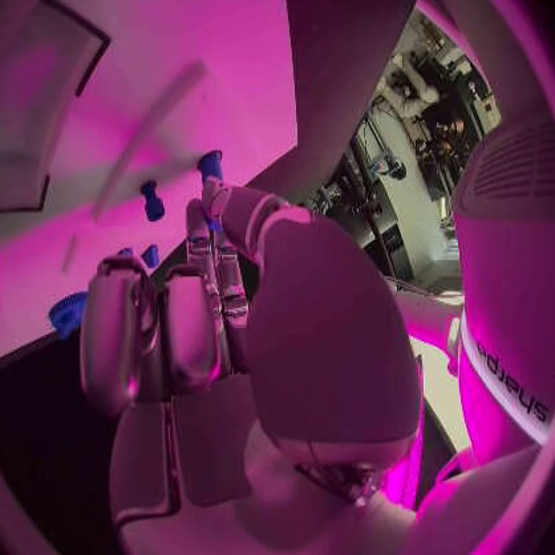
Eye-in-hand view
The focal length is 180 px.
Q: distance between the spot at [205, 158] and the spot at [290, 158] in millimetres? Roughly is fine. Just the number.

160

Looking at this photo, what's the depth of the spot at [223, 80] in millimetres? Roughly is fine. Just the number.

73

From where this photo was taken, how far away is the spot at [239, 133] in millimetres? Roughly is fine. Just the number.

124

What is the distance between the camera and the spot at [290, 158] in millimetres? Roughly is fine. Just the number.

239

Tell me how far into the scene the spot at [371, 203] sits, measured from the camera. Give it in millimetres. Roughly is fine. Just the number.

557

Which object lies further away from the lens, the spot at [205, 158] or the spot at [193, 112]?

spot at [205, 158]

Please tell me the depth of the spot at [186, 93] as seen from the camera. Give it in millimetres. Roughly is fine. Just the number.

64

